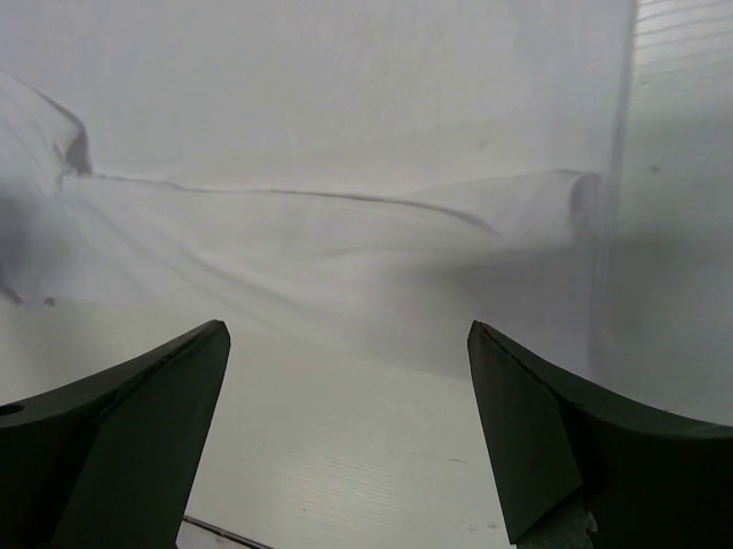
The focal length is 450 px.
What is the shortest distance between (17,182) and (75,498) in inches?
17.59

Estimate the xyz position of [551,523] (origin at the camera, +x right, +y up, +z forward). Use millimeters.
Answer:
(35, -46, 85)

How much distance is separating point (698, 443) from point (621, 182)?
163 mm

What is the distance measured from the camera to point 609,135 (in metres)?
0.179

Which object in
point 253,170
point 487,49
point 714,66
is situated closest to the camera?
point 714,66

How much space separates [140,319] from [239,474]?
16.7 centimetres

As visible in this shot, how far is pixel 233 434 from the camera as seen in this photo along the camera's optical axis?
1.283 ft

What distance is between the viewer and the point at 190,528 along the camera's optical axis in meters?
0.501

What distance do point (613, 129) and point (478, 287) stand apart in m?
0.093

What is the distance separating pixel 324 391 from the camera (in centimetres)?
31.5

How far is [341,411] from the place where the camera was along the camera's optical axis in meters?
0.314

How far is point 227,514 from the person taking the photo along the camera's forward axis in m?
0.454

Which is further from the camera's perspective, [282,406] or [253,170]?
[282,406]

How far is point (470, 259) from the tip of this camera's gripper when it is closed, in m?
0.102

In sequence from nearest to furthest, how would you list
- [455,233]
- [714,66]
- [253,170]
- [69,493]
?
[69,493] < [714,66] < [455,233] < [253,170]

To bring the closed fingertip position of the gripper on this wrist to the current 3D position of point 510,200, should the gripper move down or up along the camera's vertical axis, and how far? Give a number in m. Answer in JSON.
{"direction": "up", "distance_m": 0.054}

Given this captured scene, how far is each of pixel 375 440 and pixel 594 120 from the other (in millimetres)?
235

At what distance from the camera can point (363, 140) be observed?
23.0 cm

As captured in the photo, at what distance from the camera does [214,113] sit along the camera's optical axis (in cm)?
26.9

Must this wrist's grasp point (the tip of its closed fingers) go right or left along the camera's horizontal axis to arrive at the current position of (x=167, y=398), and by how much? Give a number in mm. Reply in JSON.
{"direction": "left", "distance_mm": 40}

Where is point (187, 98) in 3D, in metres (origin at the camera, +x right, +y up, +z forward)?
(-0.111, 0.113, 0.274)

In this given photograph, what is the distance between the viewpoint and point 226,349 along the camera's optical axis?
149 millimetres

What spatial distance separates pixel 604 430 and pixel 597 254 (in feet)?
0.497

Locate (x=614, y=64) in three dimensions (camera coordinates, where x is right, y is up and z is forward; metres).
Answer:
(0.095, 0.083, 0.170)

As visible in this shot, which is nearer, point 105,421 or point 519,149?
point 105,421

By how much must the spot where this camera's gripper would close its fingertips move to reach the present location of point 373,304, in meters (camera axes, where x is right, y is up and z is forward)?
(0.010, 0.003, 0.117)
